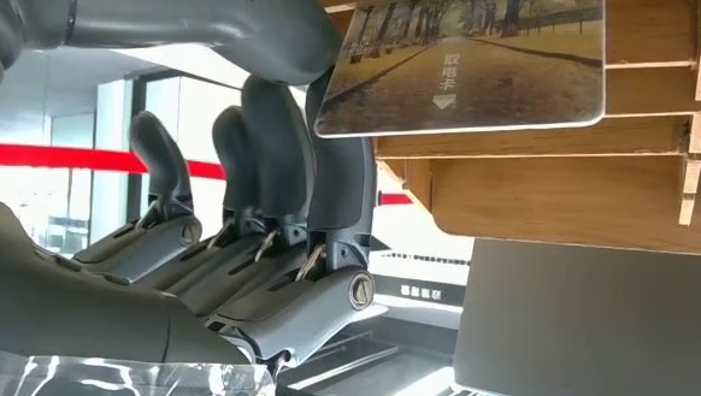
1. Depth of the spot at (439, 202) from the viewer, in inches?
9.1
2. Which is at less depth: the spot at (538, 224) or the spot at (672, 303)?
spot at (538, 224)
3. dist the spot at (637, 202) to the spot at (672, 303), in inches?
3.9
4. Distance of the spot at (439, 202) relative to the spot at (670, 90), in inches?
4.4
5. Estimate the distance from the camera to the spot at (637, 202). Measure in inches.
7.7
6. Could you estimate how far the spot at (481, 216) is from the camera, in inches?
8.8
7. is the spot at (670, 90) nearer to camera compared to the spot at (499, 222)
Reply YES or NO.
YES
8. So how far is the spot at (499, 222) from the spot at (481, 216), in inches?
0.3
